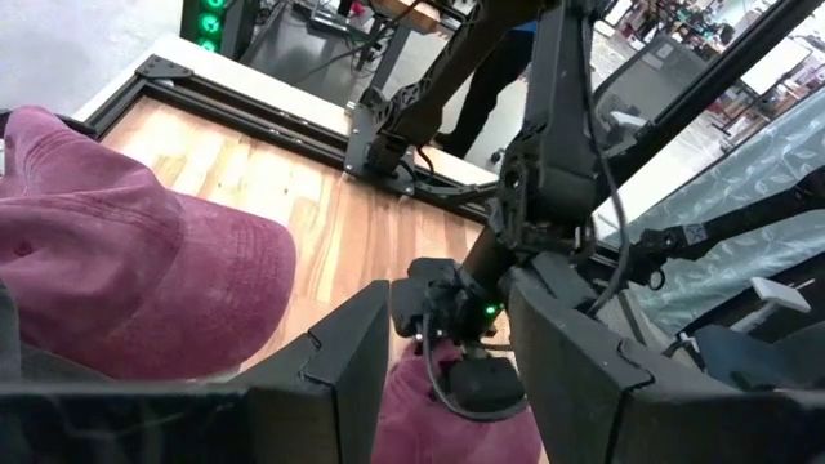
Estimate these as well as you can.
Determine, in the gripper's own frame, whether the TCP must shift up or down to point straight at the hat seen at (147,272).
down
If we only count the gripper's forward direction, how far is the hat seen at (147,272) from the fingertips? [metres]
0.117
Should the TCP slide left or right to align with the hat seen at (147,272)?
left
